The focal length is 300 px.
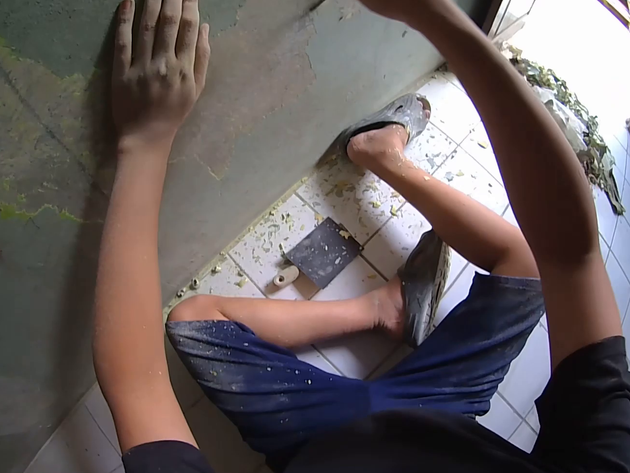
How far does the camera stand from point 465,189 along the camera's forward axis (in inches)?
27.92

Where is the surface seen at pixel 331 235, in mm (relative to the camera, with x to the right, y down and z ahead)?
(37, -3, 675)

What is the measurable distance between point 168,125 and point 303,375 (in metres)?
0.446

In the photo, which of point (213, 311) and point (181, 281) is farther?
point (181, 281)

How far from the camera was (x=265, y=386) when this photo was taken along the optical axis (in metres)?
0.463

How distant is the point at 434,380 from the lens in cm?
42.9

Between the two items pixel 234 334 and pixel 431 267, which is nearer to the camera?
pixel 234 334

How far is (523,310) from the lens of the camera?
0.406 m

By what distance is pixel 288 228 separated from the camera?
2.249 feet

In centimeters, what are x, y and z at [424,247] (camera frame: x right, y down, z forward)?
(22.2, 2.1, 57.7)

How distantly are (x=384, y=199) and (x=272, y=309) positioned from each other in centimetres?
37.0

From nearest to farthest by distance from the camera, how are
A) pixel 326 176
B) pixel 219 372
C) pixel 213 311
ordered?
pixel 219 372 → pixel 213 311 → pixel 326 176

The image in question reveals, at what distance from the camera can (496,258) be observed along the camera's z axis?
0.465 metres

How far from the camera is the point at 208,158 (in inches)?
16.35

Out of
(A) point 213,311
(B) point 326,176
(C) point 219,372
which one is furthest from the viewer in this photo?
(B) point 326,176

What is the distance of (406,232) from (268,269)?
330 mm

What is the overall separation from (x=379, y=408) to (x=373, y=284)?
11.04 inches

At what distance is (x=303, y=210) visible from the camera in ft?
2.291

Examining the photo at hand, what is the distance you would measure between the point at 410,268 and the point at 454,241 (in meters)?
0.105

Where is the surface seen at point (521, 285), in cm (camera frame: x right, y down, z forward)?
(34.9, 7.9, 40.9)

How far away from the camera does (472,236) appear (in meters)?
0.497

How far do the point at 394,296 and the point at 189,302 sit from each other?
405 millimetres
